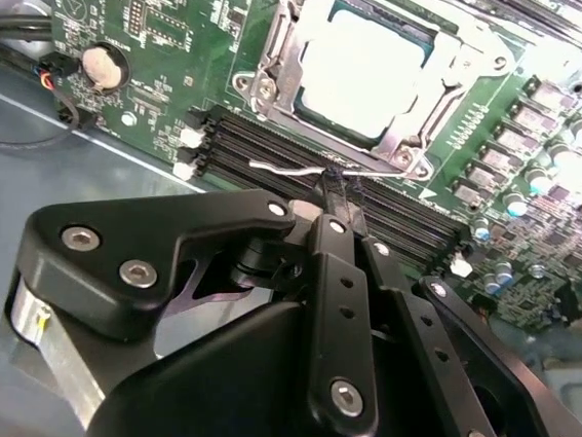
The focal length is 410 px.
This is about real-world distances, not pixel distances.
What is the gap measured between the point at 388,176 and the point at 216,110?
0.291ft

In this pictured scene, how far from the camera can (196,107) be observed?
0.670 feet

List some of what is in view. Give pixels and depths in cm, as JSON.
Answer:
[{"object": "thin silvery locking lever", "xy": [284, 170], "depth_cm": 20.8}, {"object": "coin battery", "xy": [104, 66], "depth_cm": 19.7}, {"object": "cpu cover", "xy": [415, 138], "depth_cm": 17.9}]

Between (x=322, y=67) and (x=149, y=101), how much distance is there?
9.4 centimetres

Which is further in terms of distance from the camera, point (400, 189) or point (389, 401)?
point (400, 189)

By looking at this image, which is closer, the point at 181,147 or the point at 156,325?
the point at 156,325

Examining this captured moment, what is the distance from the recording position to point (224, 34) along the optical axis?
0.179 meters

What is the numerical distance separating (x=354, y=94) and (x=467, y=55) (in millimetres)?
46

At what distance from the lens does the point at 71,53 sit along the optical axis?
0.673 ft

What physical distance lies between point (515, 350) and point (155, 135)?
0.765 feet

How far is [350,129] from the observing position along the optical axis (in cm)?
18.2

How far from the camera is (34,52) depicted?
22.9 centimetres

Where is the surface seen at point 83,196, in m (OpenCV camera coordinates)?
(-0.098, -0.010, 0.195)

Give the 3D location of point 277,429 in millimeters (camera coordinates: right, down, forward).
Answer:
(-2, 32, 60)

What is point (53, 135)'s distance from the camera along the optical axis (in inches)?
8.55

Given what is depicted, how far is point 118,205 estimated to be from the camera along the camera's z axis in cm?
8.4

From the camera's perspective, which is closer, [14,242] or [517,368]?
[517,368]

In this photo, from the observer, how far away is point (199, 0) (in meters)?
0.174
